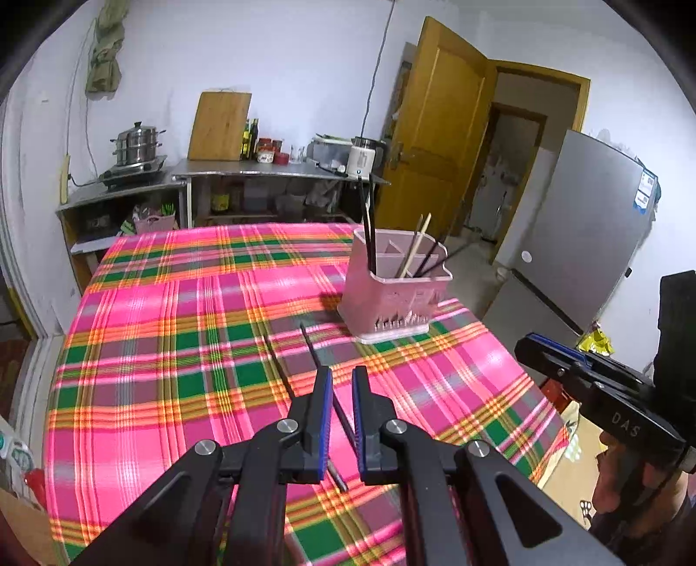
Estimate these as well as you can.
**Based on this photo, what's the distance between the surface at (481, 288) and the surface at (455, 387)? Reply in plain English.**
In the real scene, the surface at (481, 288) and the surface at (455, 387) are separated by 226.9 cm, point to point.

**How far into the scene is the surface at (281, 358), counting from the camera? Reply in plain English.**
From where the picture was taken, the surface at (281, 358) is about 34.6 cm away.

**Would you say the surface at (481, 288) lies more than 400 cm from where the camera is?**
No

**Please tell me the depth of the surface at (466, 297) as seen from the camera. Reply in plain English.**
Relative to the camera, the surface at (466, 297) sits at a depth of 210.3 cm.

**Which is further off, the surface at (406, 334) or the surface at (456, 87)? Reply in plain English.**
Given the surface at (406, 334) and the surface at (456, 87), the farther one from the lens is the surface at (456, 87).

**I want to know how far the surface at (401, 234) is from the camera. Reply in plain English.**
The image puts the surface at (401, 234) at a depth of 42.6 cm.

